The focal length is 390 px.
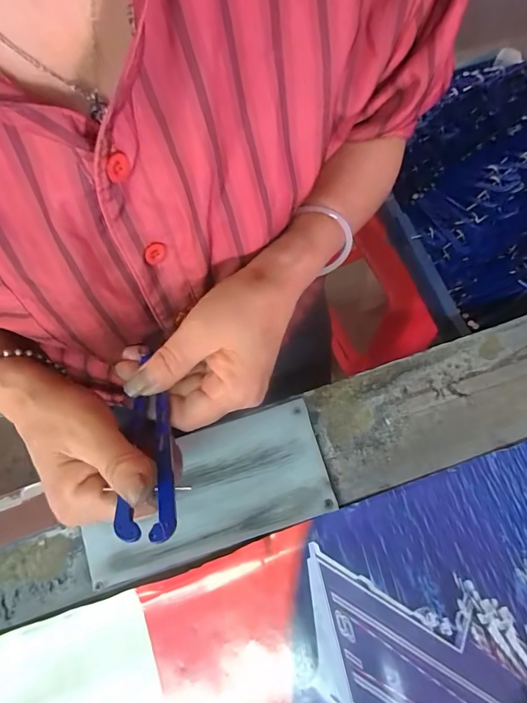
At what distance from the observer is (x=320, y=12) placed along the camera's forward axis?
0.191 metres

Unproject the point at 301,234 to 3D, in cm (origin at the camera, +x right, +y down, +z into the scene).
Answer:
(2.6, -7.4, 26.8)

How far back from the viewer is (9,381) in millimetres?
238

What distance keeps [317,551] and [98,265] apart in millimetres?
248

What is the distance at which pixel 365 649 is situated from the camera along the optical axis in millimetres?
261

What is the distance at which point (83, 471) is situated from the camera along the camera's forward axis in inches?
8.06

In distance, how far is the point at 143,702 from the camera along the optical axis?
10.07 inches

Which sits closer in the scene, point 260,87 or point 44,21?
point 44,21

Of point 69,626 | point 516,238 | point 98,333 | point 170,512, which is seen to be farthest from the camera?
point 516,238

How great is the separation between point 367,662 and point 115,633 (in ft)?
0.615

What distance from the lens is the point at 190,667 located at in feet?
0.862

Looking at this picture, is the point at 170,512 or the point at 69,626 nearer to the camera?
the point at 170,512

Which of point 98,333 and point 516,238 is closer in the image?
point 98,333

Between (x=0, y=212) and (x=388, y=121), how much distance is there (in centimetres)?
24.3

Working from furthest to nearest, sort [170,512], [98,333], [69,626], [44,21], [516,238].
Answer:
1. [516,238]
2. [69,626]
3. [98,333]
4. [170,512]
5. [44,21]

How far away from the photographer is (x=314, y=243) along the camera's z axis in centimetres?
26.9

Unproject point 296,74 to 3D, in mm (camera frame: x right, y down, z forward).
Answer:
(17, -131, 205)

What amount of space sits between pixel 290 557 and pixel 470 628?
0.142 metres

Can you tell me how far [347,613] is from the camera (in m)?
0.270

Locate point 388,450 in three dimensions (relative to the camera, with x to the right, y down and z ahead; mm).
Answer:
(104, 85, 314)

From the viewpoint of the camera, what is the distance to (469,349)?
1.129 ft

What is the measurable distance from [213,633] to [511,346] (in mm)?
343

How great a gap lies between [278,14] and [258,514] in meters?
0.292
